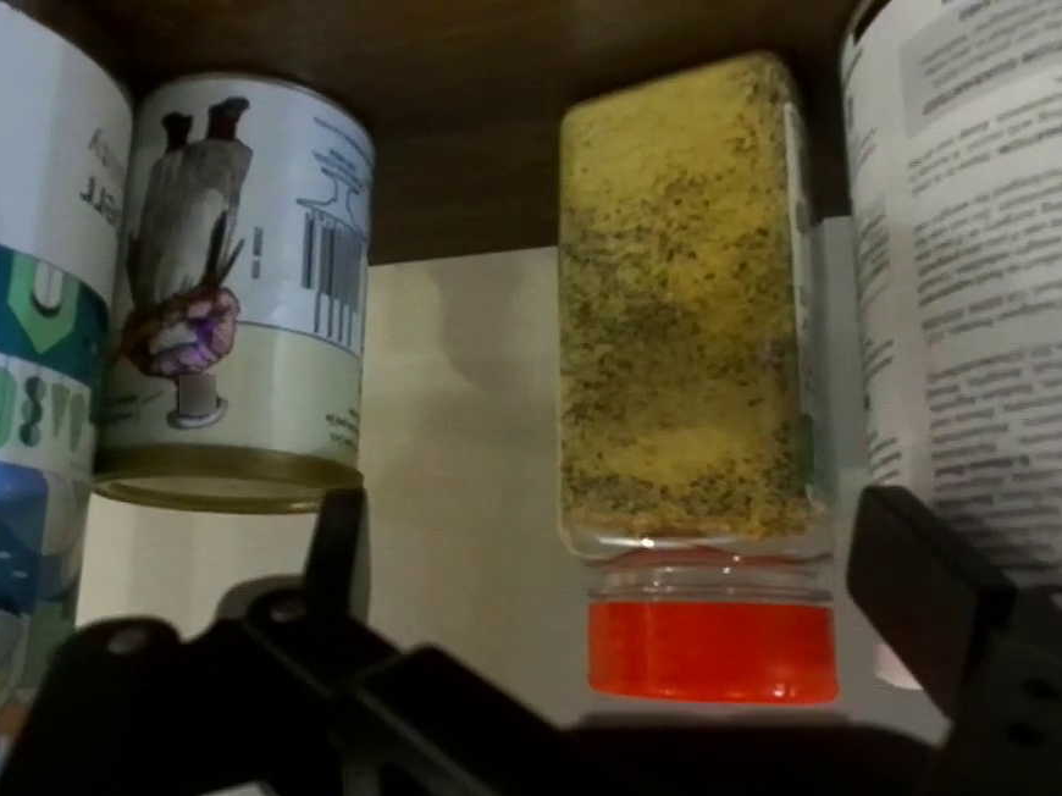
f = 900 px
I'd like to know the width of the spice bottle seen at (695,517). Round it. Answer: Approximately 2 in.
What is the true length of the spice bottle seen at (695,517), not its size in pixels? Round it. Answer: Approximately 6 in.
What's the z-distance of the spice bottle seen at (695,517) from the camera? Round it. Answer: Approximately 7 in.
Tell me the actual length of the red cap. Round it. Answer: Approximately 2 in.
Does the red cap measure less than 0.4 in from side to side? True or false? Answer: False.
